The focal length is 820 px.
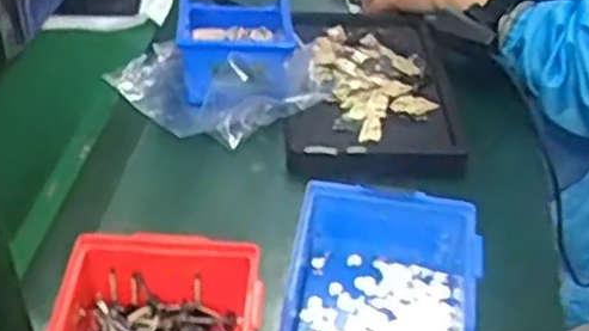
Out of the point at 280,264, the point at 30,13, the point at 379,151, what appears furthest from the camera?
the point at 379,151

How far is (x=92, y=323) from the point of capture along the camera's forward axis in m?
0.557

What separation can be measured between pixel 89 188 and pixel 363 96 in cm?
26.2

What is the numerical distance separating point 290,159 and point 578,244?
1.231 ft

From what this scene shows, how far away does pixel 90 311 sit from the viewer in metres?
0.557

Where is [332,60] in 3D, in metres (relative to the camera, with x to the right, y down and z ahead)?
(0.037, -0.102, 0.801)

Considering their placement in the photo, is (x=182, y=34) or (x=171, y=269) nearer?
(x=171, y=269)

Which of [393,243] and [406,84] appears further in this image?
[406,84]

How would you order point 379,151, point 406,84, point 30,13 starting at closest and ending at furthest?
1. point 30,13
2. point 379,151
3. point 406,84

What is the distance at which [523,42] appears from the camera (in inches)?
29.56

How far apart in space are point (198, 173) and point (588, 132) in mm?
357

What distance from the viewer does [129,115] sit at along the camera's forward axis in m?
0.754

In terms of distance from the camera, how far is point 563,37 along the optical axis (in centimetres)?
70.8

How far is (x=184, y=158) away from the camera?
0.728m

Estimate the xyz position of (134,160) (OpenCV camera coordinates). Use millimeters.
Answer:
(-139, -4, 717)

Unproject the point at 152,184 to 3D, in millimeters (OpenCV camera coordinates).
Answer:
(-120, 16, 693)

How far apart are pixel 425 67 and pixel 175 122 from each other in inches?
9.84

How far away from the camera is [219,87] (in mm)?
743

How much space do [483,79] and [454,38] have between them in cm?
4.8

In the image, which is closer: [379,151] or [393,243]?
[393,243]

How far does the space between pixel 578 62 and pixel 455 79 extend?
0.131 meters

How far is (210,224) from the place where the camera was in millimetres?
653

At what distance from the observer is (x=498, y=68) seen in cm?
77.8
